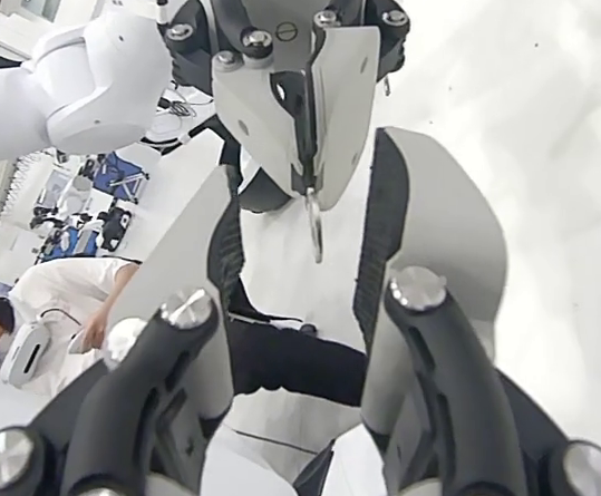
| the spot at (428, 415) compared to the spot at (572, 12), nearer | The spot at (428, 415) |
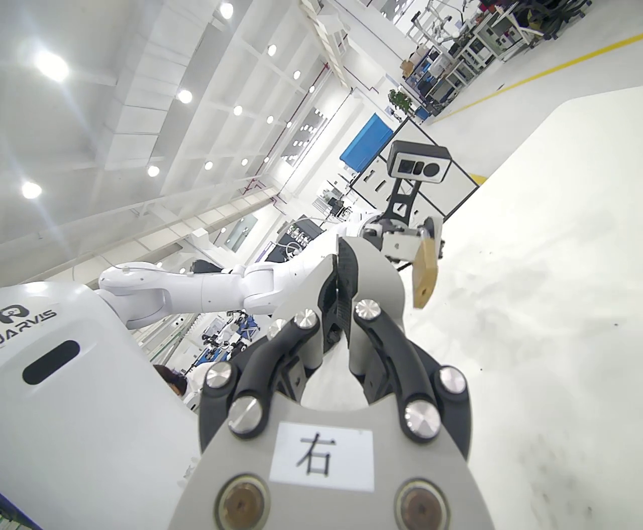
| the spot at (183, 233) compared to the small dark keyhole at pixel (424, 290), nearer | The small dark keyhole at pixel (424, 290) |
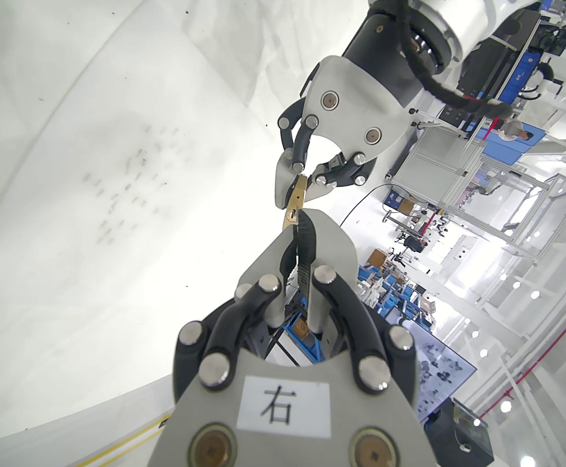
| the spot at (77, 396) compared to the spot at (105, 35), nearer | The spot at (105, 35) |
